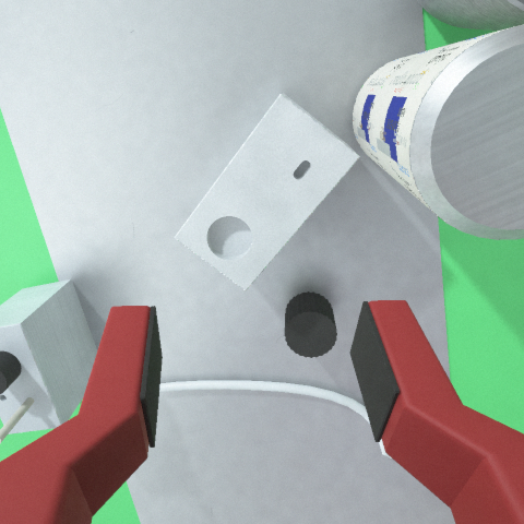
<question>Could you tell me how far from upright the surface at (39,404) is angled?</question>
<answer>89°</answer>
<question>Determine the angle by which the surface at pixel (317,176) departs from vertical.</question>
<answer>90°</answer>
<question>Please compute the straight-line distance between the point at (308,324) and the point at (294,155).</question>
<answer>0.10 metres</answer>
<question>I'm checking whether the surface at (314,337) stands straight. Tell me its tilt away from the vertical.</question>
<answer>90°</answer>
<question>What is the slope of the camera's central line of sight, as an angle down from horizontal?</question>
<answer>70°</answer>
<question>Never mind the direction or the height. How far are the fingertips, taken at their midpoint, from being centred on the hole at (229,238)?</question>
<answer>0.02 metres</answer>
